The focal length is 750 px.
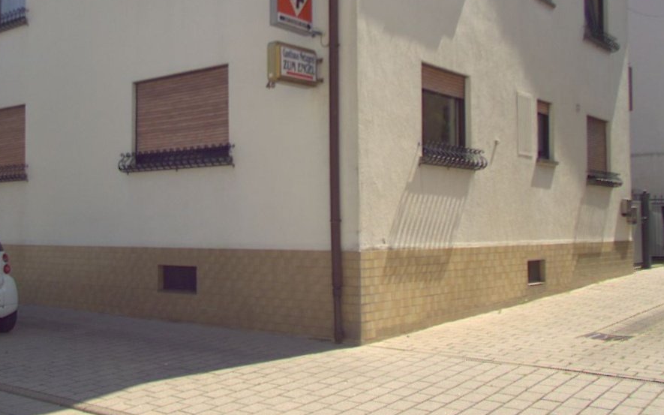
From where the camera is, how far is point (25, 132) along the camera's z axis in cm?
1288

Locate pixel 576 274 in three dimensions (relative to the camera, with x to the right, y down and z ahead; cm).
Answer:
(435, 117, 1471)

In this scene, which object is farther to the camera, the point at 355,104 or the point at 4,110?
the point at 4,110

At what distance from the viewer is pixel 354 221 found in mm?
8933

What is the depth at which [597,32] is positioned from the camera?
51.3ft

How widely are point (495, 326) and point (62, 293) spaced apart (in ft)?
22.3

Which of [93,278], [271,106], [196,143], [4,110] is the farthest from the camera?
[4,110]

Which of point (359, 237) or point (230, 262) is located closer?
point (359, 237)

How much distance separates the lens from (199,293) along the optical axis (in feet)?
33.7

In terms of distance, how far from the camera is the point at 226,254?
9976 millimetres

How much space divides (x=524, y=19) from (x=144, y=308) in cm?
773

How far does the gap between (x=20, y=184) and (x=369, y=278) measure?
718 cm

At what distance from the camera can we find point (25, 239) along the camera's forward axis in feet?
41.3

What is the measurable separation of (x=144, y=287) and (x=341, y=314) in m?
3.45

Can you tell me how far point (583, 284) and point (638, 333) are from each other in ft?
17.7

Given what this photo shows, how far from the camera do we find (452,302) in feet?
34.8

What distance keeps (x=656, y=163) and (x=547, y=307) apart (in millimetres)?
12894

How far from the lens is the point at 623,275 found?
16.6m

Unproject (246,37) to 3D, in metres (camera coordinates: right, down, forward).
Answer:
(-1.13, -2.19, 9.87)

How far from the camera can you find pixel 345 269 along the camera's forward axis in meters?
8.88

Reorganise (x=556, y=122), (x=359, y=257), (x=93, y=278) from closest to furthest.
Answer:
(x=359, y=257), (x=93, y=278), (x=556, y=122)

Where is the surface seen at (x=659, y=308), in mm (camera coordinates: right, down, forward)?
(4716, 1440, 12119)
